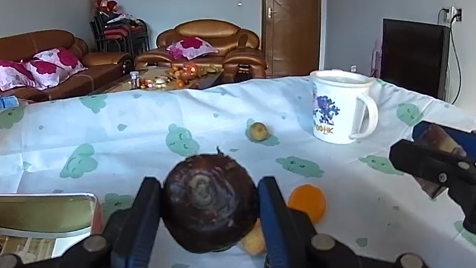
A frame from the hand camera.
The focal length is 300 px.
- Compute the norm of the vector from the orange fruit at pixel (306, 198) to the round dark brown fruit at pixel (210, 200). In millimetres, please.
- 175 millimeters
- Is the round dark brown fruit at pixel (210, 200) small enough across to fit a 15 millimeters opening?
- Nope
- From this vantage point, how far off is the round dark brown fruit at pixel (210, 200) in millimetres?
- 109 millimeters
